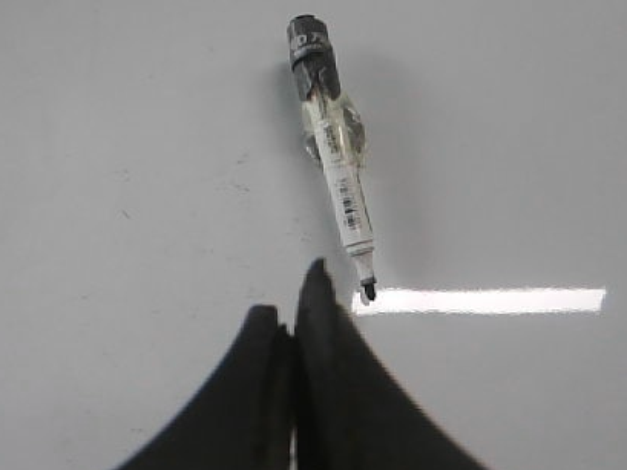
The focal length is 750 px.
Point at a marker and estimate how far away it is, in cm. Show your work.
Position in the image: (333, 152)
Edge pixels: (292, 19), (373, 242)
Size in pixels = sqrt((373 - 292)**2 + (242 - 19)**2) = 237 px
Physical size ~ 11.1 cm
Distance from the camera = focal length * physical size / size in pixels = 750 * 11.1 / 237 = 35.1 cm
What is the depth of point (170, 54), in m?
0.379
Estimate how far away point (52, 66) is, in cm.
37.7
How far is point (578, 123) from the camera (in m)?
0.373
